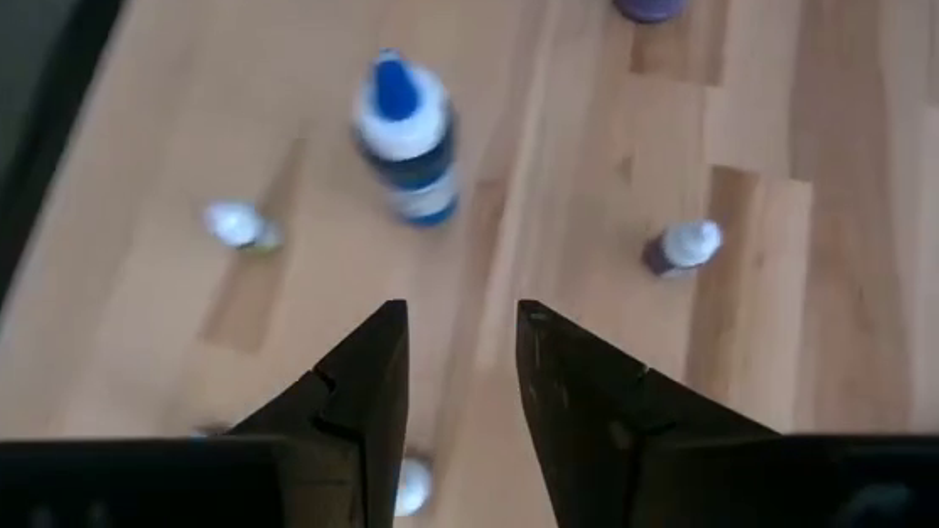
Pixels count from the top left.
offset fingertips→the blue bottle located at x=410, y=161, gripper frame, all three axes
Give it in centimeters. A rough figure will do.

left: 1 cm; up: 1 cm; forward: 8 cm

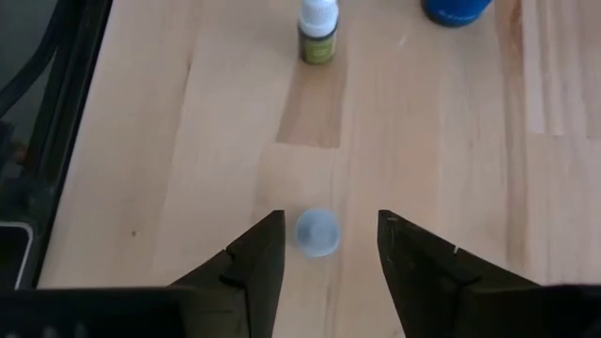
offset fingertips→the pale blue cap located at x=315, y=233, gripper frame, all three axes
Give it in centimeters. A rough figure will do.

left: 1 cm; down: 2 cm; forward: 2 cm

